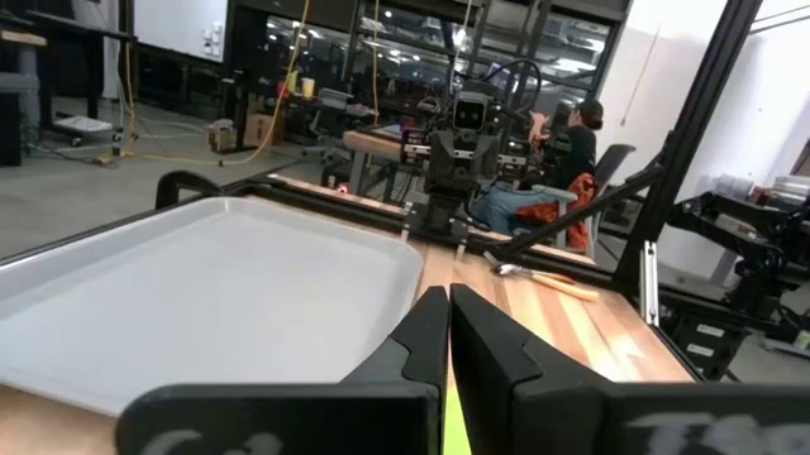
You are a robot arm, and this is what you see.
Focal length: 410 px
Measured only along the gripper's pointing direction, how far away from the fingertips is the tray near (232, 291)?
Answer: 31.4 cm.
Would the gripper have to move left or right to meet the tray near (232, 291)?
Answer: Left.
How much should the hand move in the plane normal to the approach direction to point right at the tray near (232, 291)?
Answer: Left: 21.1 cm, then down: 16.7 cm.
